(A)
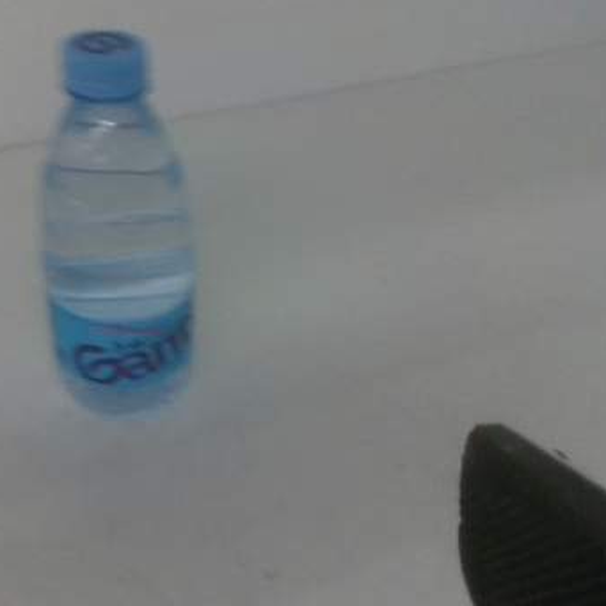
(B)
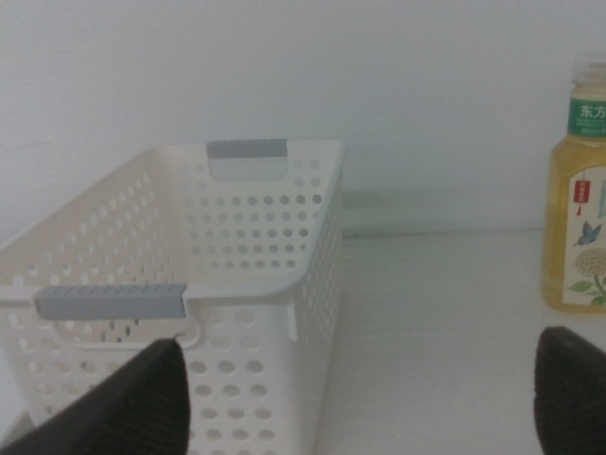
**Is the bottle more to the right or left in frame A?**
Left

